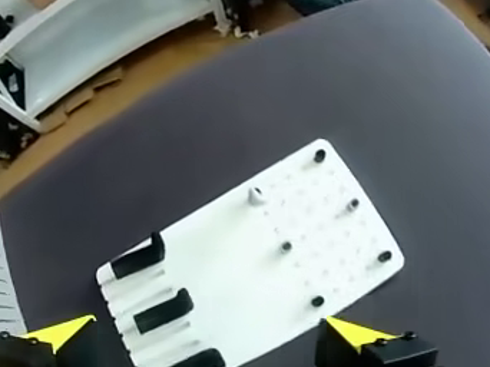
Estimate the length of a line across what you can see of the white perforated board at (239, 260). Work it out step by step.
Actual span ≈ 16.1 cm
Opposite edges: (207, 205), (286, 341)
Span in the image = √((286 − 207)² + (341 − 205)²) = 157 px
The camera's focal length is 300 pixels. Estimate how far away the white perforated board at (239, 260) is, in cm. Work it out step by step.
Depth = focal length × actual span / span in the image = 300 × 16.1 / 157 = 30.8 cm
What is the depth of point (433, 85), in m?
0.304
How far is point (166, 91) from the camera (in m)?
0.377
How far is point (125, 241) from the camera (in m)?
0.335
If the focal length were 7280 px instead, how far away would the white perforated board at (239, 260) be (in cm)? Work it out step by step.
Depth = focal length × actual span / span in the image = 7280 × 16.1 / 157 = 746.5 cm
